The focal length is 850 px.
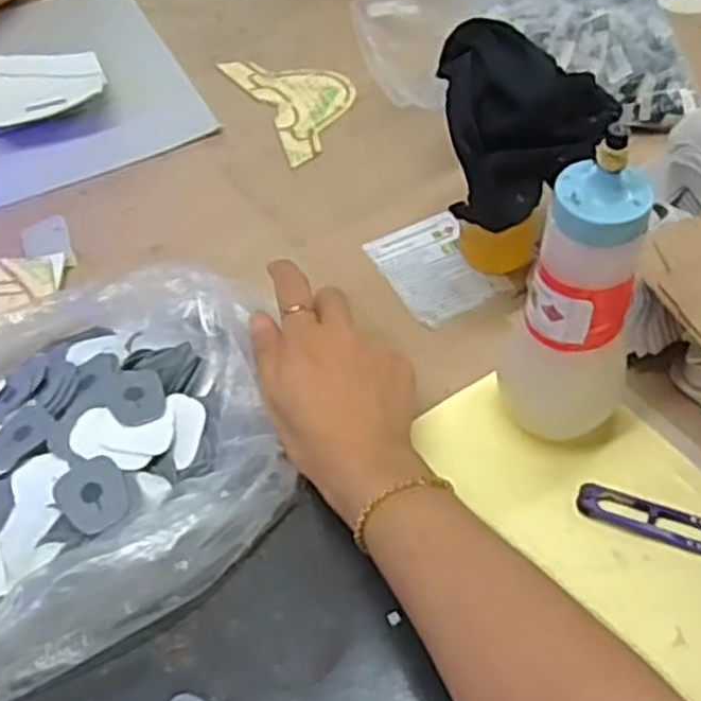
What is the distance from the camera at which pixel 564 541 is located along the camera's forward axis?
1.520 ft

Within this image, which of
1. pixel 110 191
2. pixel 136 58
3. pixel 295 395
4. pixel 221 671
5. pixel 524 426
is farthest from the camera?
pixel 136 58

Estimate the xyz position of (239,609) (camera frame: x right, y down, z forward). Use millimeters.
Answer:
(-55, 127, 432)

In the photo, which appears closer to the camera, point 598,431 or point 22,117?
point 598,431

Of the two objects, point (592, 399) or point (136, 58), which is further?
point (136, 58)

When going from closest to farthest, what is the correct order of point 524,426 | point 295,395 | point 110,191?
point 295,395 < point 524,426 < point 110,191

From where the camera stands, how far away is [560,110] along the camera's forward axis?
1.551 ft

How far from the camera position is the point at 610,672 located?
29.1 centimetres

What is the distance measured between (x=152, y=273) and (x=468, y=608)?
0.294 meters

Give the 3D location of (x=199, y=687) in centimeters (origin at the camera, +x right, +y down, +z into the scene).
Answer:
(-6.9, 15.5, 40.8)

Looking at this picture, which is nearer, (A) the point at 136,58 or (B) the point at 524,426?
(B) the point at 524,426

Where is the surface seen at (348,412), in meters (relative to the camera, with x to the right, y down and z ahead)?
(-0.001, 0.032, 0.451)

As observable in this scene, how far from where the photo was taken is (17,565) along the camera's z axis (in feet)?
1.474

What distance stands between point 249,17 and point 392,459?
55.2 centimetres

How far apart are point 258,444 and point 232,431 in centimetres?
1.5

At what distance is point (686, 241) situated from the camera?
1.598ft

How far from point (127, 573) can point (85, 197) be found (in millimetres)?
355

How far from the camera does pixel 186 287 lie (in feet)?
1.664

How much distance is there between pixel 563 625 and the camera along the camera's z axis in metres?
0.314

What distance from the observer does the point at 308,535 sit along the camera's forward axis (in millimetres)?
452

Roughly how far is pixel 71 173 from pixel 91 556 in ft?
1.221

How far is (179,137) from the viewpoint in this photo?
708 millimetres

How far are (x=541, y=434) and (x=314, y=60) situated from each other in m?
0.447
